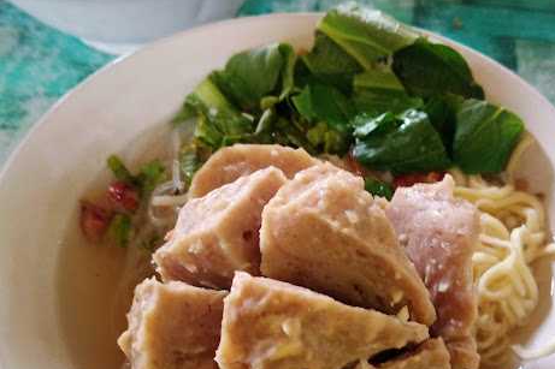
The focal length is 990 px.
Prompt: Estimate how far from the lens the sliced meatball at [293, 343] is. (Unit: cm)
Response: 27.4 cm

